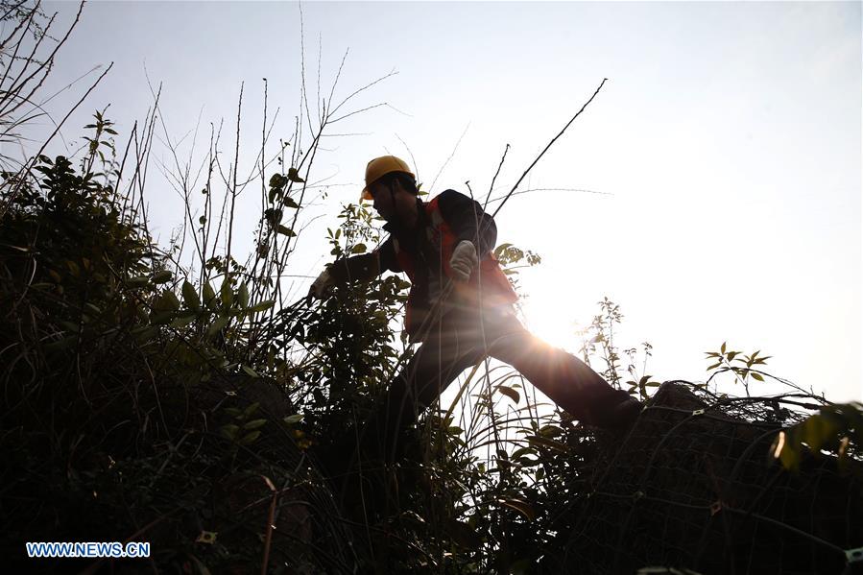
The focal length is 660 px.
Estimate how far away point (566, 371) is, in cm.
267.0
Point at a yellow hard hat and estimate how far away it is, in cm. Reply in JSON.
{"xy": [382, 171], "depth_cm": 347.3}
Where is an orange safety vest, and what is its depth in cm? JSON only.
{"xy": [466, 292], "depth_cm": 289.5}
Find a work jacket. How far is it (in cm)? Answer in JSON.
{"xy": [434, 261], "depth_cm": 321.6}
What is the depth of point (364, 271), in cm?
329.9
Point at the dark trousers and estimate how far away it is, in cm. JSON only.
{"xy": [479, 345], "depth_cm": 281.1}
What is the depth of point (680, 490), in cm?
196.8
